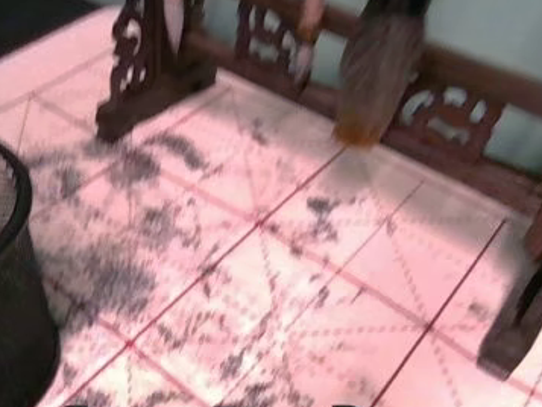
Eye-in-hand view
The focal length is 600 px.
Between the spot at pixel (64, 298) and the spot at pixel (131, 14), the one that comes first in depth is the spot at pixel (64, 298).
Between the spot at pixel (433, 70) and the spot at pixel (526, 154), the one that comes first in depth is the spot at pixel (433, 70).
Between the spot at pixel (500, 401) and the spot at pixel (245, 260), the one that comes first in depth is the spot at pixel (500, 401).
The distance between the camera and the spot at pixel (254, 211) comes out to 0.359 metres.
